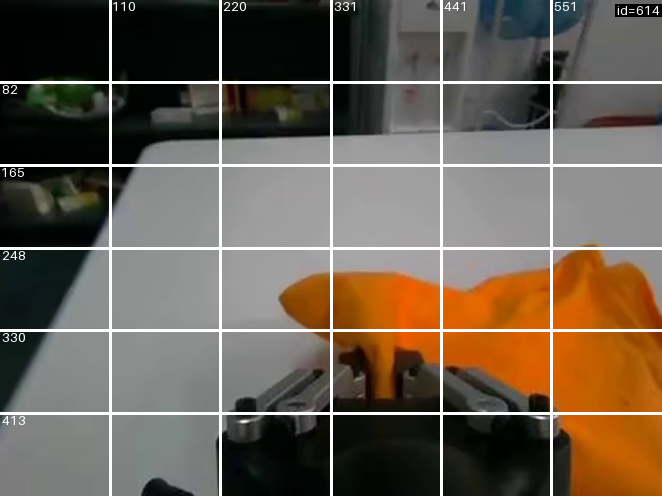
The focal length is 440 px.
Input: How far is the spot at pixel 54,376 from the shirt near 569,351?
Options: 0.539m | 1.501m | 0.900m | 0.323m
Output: 0.323m
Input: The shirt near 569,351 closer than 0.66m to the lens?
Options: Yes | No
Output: Yes
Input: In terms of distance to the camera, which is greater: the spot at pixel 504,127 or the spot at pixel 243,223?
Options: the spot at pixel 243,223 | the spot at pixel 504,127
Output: the spot at pixel 504,127
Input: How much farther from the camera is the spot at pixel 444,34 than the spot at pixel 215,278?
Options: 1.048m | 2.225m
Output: 1.048m
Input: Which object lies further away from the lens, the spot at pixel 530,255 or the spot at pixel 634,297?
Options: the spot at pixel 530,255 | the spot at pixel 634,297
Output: the spot at pixel 530,255
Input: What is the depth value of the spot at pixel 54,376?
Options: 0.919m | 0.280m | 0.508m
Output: 0.280m
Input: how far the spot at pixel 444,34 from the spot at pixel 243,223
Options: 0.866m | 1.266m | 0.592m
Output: 1.266m
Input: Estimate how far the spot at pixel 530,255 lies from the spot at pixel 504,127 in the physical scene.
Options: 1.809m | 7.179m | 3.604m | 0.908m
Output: 1.809m
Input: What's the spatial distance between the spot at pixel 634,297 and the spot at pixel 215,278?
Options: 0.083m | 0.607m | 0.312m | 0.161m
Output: 0.312m
